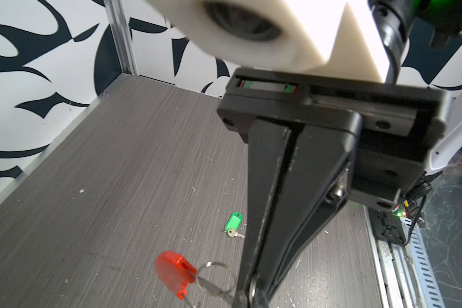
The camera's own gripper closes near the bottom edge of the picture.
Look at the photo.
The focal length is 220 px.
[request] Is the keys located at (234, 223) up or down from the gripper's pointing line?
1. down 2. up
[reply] 1.
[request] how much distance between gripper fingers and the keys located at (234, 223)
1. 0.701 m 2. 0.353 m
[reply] 2.
